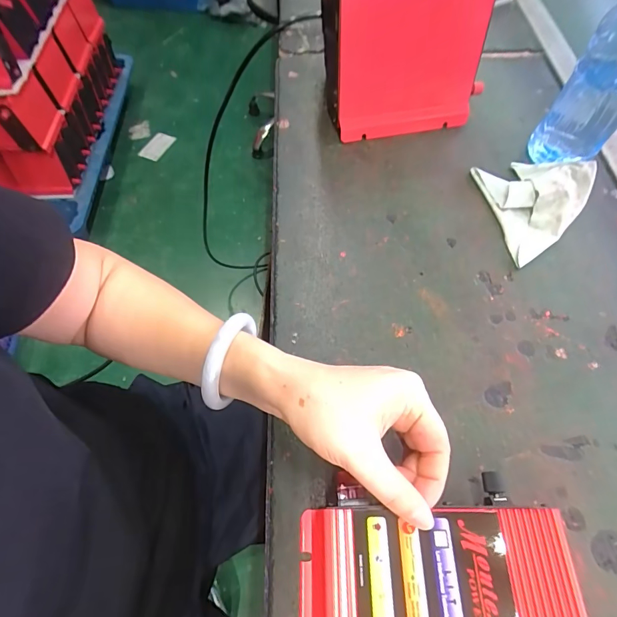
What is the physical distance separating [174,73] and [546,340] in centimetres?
162.5

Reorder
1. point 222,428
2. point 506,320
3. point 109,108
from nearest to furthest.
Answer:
point 506,320, point 222,428, point 109,108

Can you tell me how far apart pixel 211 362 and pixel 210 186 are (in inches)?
48.95

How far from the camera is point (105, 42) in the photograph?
1220 millimetres

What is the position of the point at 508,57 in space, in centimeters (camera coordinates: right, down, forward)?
(28.9, -36.3, 55.0)

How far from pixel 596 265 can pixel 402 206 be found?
0.669ft

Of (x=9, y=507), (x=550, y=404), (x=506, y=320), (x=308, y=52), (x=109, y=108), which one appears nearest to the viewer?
(x=9, y=507)

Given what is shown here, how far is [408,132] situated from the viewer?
48.1 cm

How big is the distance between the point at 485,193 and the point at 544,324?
162mm

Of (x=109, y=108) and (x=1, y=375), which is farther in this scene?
(x=109, y=108)

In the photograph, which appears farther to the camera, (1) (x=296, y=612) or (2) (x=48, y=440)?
(1) (x=296, y=612)

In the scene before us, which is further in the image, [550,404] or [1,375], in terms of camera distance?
[550,404]

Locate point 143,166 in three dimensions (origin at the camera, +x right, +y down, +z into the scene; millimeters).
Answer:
(-595, -511, 1372)

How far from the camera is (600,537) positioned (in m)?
0.278

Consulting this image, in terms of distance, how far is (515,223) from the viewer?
0.410 meters

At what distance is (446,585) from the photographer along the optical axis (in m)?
0.204

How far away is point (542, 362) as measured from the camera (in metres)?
0.341

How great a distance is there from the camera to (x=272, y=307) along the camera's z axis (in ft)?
1.220

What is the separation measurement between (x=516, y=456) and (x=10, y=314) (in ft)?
1.204

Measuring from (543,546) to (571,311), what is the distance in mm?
229

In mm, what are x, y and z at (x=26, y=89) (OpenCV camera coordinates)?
(-679, -527, 915)

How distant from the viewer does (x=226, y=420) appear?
1.503 ft

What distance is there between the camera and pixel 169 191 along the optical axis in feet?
4.338
